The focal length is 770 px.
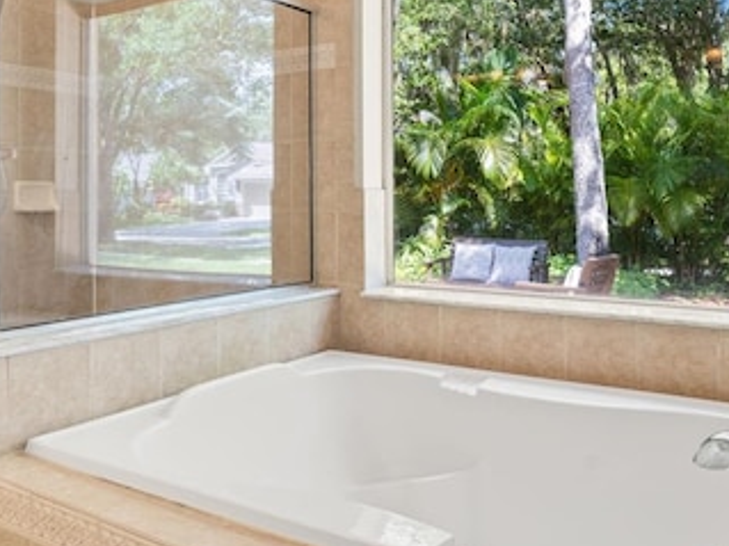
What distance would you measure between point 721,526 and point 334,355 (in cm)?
121

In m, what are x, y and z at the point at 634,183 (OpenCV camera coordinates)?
(0.81, -0.27, 2.28)

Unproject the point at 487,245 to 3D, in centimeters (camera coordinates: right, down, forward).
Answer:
(41, -9, 253)

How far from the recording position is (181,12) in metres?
2.24

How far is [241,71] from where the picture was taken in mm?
2451

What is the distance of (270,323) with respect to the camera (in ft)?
7.71

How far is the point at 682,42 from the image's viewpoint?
217cm

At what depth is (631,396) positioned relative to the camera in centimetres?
199

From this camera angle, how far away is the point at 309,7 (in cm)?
257

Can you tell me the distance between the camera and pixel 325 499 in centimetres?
131

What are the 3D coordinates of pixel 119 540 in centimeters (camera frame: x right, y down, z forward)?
(-39, 43, 131)

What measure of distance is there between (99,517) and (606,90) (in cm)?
179

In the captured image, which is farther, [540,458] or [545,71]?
[545,71]

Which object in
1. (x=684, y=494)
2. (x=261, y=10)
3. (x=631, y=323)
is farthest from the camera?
(x=261, y=10)

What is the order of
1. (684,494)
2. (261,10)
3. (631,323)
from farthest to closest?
1. (261,10)
2. (631,323)
3. (684,494)

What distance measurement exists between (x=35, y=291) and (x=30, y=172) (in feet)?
0.93

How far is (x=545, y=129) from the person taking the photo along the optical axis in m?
2.40

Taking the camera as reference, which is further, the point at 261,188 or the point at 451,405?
the point at 261,188

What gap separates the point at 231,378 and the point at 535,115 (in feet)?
4.03

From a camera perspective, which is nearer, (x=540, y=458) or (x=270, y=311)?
(x=540, y=458)

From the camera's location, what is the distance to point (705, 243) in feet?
7.14

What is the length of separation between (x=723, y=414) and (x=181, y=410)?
126 centimetres

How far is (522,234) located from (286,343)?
2.70 ft
